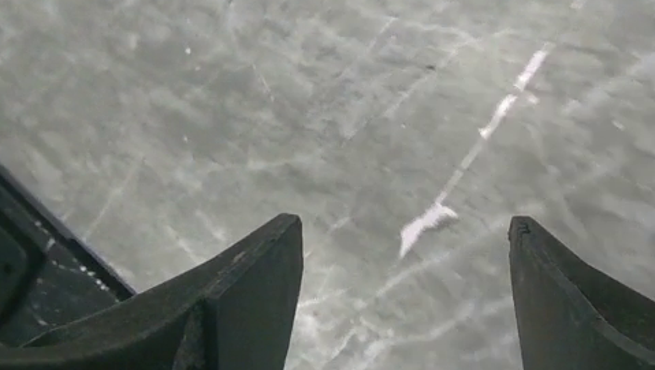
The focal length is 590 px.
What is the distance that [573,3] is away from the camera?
234mm

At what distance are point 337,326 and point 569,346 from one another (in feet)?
0.683

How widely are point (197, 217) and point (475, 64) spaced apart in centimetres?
15.7

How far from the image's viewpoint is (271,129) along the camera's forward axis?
11.58 inches

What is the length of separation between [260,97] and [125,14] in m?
0.093

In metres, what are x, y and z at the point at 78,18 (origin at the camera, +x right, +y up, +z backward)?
(-0.133, 0.091, -0.341)

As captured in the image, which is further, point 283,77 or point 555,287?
point 283,77

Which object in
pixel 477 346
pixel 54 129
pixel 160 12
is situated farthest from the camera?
pixel 54 129

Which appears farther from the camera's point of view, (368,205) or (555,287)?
(368,205)

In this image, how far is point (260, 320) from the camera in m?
0.117

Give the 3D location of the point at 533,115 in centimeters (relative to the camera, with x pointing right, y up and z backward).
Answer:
(8.8, 3.0, -24.2)

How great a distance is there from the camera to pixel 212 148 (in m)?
0.308

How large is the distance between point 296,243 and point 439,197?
12.7cm

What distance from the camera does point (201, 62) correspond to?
31.0cm

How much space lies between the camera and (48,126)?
351 millimetres

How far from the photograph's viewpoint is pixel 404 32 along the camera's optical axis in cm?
26.5

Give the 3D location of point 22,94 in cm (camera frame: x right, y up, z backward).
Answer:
(-16.7, 5.1, -35.8)

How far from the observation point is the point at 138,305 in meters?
0.096

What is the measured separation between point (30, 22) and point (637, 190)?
33.1 cm

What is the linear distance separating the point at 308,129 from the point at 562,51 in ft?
0.400

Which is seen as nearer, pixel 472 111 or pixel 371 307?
pixel 472 111

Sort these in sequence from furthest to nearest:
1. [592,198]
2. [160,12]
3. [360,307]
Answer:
[160,12]
[360,307]
[592,198]

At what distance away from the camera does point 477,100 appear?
0.252m
